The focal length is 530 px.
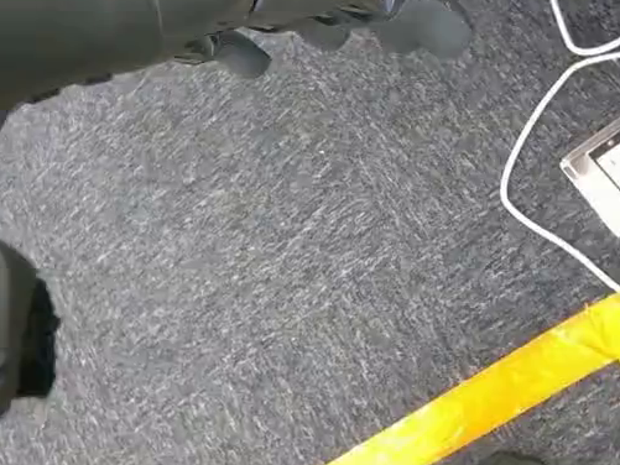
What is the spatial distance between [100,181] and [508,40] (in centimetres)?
69.3

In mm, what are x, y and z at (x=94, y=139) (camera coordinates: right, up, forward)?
(-377, 165, 963)

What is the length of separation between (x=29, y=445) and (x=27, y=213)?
1.344 feet

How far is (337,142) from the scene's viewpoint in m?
0.745

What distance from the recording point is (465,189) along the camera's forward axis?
2.143 feet

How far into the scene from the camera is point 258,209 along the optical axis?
31.15 inches

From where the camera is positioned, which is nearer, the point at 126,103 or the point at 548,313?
the point at 548,313

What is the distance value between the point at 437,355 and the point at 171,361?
1.356 ft

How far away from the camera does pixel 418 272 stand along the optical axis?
0.669 metres

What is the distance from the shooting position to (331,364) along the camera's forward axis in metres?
0.708

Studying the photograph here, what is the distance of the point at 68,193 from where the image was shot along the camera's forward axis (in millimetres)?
972

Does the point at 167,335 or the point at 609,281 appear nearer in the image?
the point at 609,281

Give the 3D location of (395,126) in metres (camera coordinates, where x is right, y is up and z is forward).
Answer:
(0.116, 0.143, 0.708)

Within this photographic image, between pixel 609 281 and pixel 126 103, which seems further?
pixel 126 103

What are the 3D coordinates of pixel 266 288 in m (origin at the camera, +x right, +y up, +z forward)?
(-0.060, -0.081, 0.768)

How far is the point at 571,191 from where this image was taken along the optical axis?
593 millimetres

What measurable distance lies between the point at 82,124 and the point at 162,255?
0.312m

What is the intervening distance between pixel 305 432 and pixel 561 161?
1.567 ft

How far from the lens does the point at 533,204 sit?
612 mm

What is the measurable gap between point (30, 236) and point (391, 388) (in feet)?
2.376

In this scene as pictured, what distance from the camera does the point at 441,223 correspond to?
2.175ft
